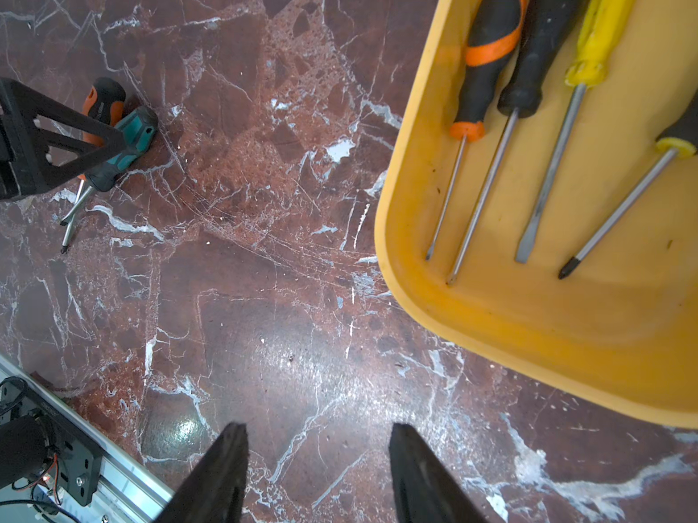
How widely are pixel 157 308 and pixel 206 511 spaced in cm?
28.0

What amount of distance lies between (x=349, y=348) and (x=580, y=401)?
141 mm

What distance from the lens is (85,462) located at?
310 millimetres

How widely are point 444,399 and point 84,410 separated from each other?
1.325ft

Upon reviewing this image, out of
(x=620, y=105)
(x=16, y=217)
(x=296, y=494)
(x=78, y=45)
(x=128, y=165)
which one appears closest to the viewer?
(x=620, y=105)

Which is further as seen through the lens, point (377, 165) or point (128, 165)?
point (128, 165)

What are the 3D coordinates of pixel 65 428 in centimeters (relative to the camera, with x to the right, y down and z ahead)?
(-33.6, 18.5, 32.0)

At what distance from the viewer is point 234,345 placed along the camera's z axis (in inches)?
10.23

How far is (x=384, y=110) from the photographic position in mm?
216

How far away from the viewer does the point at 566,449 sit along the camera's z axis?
19.4 centimetres

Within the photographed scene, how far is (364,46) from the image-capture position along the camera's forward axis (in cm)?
21.9

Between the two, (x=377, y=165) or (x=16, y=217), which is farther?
(x=16, y=217)

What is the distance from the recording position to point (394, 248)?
16.4cm

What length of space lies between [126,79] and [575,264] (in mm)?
412

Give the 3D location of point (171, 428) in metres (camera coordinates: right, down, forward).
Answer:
(-0.181, 0.158, 0.285)

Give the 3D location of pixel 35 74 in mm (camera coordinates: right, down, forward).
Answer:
(-390, -217, 334)

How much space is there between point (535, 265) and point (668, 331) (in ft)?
0.212

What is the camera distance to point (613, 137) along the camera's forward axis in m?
0.182

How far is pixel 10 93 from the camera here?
0.168m

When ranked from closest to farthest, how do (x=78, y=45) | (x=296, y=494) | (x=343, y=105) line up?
1. (x=343, y=105)
2. (x=296, y=494)
3. (x=78, y=45)

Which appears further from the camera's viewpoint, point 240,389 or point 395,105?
point 240,389

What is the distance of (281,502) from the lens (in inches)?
9.85

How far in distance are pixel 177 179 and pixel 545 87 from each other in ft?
0.957
